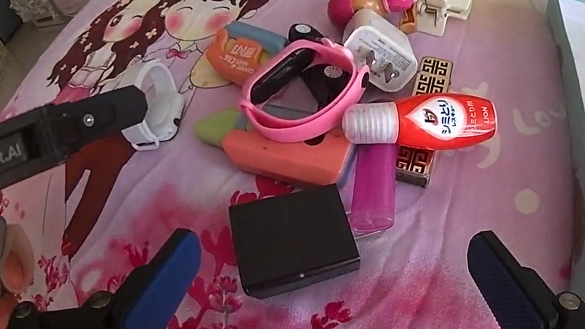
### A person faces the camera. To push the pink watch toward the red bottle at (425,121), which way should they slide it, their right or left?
left

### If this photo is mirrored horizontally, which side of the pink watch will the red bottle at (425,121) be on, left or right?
left

